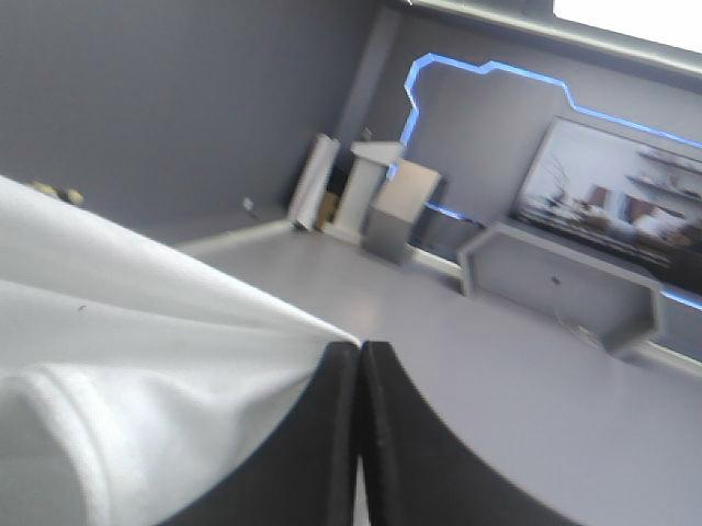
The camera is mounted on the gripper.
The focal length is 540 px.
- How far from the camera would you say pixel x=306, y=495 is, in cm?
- Approximately 6.5 centimeters.
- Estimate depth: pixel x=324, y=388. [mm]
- The camera is 95 millimeters from pixel x=324, y=388.
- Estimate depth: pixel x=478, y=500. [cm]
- I'd estimate 6.4 centimeters.
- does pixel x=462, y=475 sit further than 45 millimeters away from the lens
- Yep.
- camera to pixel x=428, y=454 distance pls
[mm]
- Roughly 76 millimeters from the viewpoint.
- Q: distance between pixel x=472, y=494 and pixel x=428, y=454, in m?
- Just about 0.011 meters.
